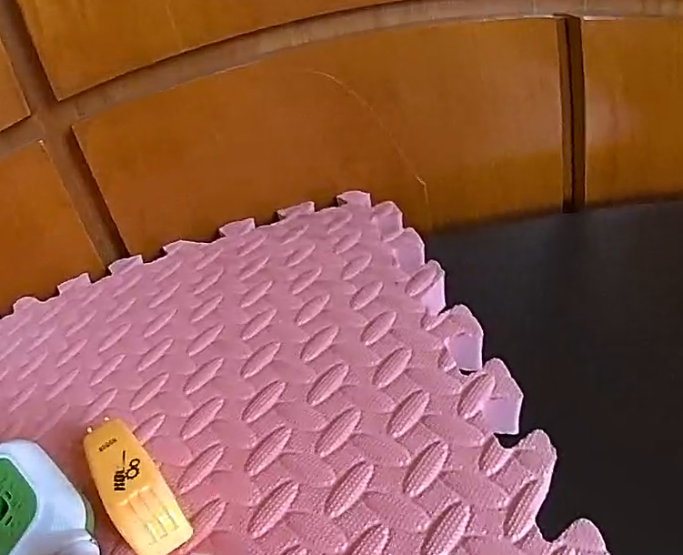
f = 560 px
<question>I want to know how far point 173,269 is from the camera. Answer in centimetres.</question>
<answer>Roughly 39.1 centimetres</answer>
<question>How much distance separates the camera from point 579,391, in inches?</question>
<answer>Roughly 9.4 inches</answer>
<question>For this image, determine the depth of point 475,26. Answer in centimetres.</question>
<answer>Roughly 38.6 centimetres</answer>
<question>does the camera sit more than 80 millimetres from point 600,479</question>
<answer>Yes</answer>
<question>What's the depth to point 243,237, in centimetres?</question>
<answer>Roughly 40.6 centimetres</answer>
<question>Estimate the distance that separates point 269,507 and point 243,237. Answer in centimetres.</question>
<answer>Roughly 23.5 centimetres</answer>
